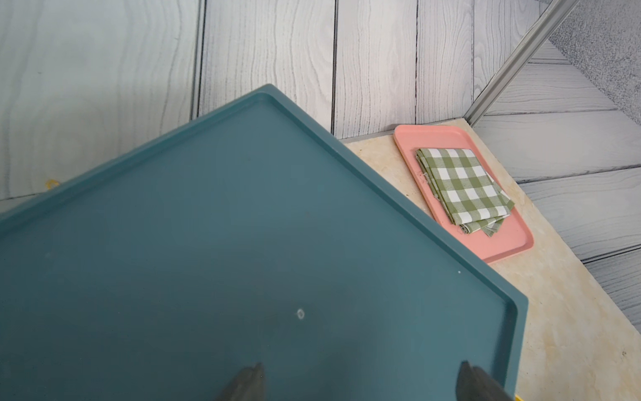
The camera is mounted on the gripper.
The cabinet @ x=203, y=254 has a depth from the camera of 13 centimetres.
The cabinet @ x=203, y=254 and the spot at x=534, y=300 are 54 centimetres apart.
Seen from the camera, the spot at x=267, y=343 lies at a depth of 12 centimetres.
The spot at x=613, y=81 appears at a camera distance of 49 centimetres.
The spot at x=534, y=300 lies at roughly 44 centimetres from the camera.
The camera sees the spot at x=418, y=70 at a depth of 51 centimetres.
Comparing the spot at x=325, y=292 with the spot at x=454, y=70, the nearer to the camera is the spot at x=325, y=292.
